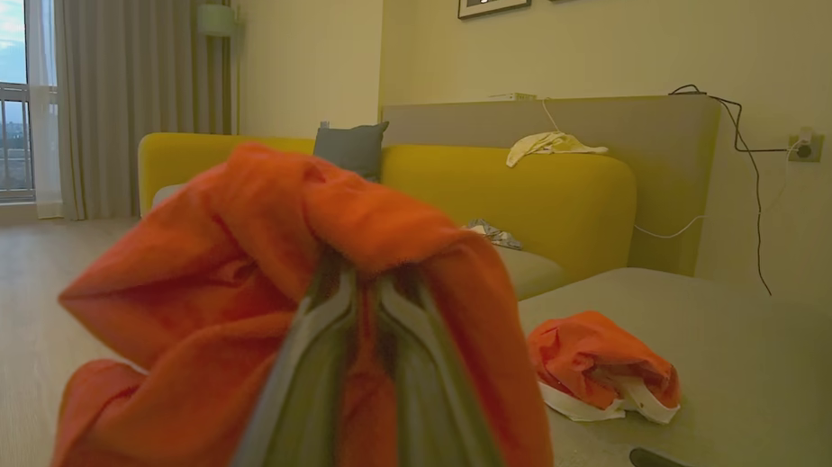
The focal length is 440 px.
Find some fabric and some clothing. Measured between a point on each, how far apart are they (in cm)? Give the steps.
Fabric: pixel (143, 70), depth ≈ 340.3 cm
Clothing: pixel (603, 376), depth ≈ 49.0 cm
Gap across the image ≈ 238.1 cm
Depth gap = 340.3 - 49.0 = 291.3 cm
Total distance = √(gap across the image² + depth gap²) = √(238.1² + 291.3²) = 376.2 cm
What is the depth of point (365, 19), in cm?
253.5
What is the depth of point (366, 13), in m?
2.521
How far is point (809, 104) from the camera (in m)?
1.369
